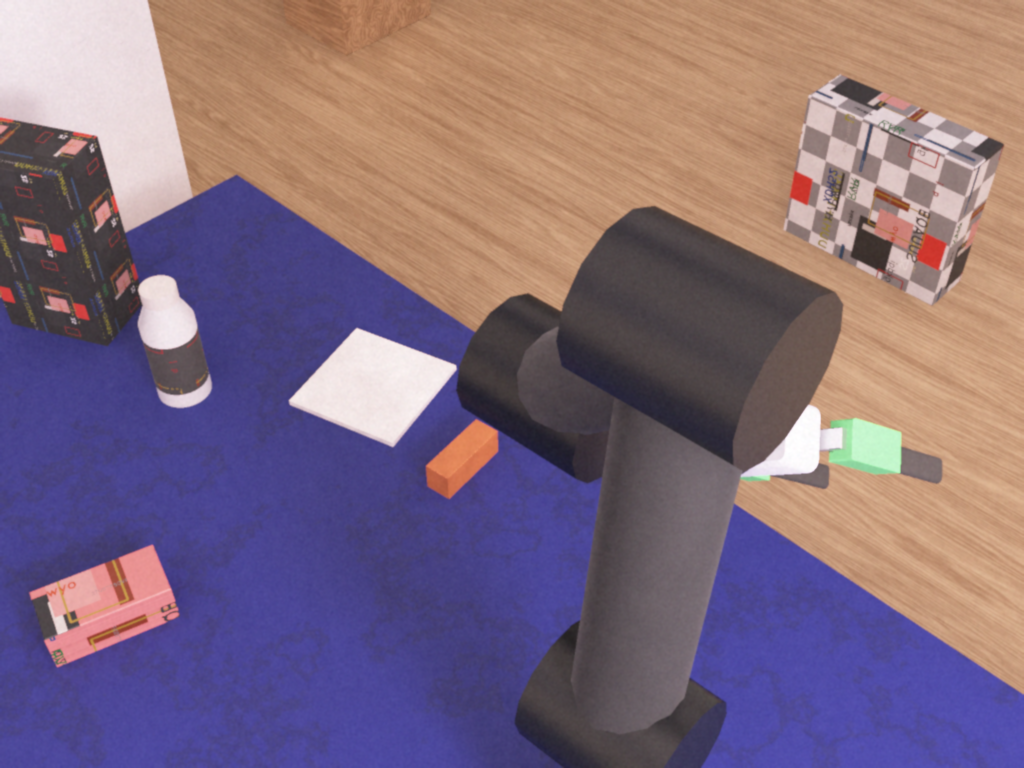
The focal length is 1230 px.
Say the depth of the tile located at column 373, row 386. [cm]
The camera sees the tile located at column 373, row 386 at a depth of 107.5 centimeters.
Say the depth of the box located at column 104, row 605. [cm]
The camera sees the box located at column 104, row 605 at a depth of 87.6 centimeters.
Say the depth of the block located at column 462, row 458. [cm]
The camera sees the block located at column 462, row 458 at a depth of 98.6 centimeters.
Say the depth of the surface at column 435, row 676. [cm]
The camera sees the surface at column 435, row 676 at a depth of 87.3 centimeters.
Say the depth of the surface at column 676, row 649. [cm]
The camera sees the surface at column 676, row 649 at a depth of 55.9 centimeters.
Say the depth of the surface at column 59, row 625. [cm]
The camera sees the surface at column 59, row 625 at a depth of 86.4 centimeters.
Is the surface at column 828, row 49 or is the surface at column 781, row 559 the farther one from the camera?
Checking the surface at column 828, row 49 against the surface at column 781, row 559, the farther from the camera turns out to be the surface at column 828, row 49.
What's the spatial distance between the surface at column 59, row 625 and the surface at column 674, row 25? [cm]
A straight line from the surface at column 59, row 625 to the surface at column 674, row 25 would be 247.6 centimeters long.
